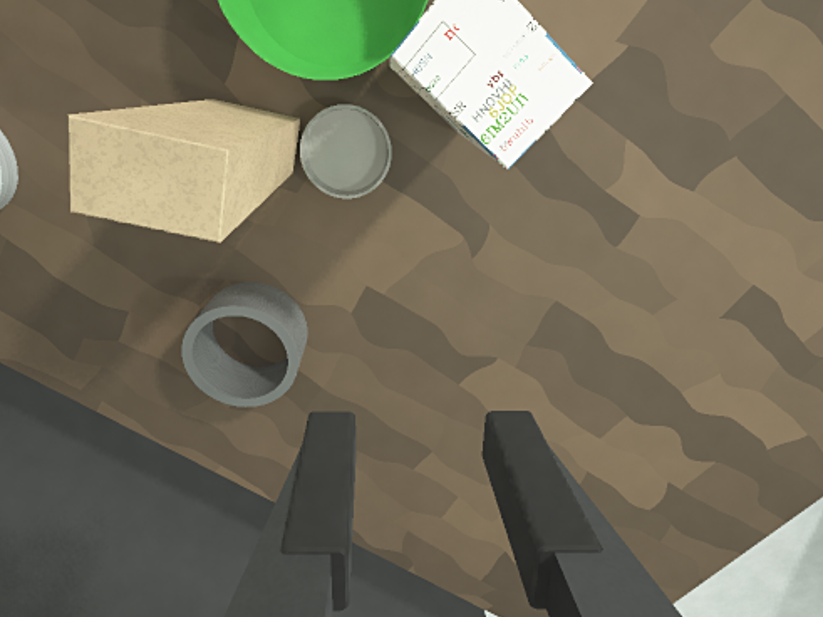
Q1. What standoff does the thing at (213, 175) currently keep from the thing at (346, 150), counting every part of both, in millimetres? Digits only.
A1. 5

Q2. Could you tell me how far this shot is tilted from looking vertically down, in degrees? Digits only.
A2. 26

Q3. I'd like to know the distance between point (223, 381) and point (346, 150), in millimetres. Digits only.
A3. 216

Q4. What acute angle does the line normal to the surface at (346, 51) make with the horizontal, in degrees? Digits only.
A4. 90

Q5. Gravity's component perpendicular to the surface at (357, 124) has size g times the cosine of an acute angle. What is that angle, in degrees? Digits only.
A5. 0

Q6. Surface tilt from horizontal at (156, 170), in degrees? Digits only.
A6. 0

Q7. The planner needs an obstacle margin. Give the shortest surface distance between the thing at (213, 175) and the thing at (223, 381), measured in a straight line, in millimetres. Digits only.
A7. 97

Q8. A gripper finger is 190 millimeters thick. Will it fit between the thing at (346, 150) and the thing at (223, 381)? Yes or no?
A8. no

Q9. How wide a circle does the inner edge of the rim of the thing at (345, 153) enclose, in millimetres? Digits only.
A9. 63

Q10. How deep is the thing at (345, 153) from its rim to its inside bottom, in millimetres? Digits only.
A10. 11

